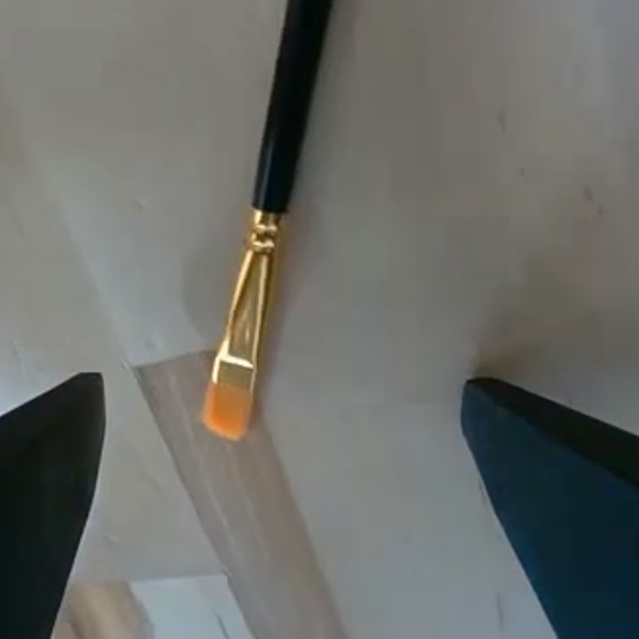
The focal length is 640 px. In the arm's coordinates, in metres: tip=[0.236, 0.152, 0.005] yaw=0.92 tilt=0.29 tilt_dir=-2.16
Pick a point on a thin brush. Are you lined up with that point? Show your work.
Thin brush: at (267, 228)
Spot straight below the gripper: (295, 394)
Error right in the picture ≈ -0.005 m
Error up in the picture ≈ 0.031 m
Picture right, in the arm's axes = (cos(yaw), sin(yaw)) = (cos(0.92), sin(0.92)) = (0.606, 0.796)
Picture up, in the arm's axes = (-sin(yaw), cos(yaw)) = (-0.796, 0.606)
Move = error right × picture right + error up × picture up = -0.005 × (0.606, 0.796) + 0.031 × (-0.796, 0.606) = (-0.028, 0.015) m
Goal = tip + move = (0.236, 0.152) + (-0.028, 0.015) = (0.208, 0.167) m
Distance to move = √((-0.028)² + 0.015²) = 0.032 m
Lined up (within 0.02 m)? 0.032 ≥ 0.02, so no
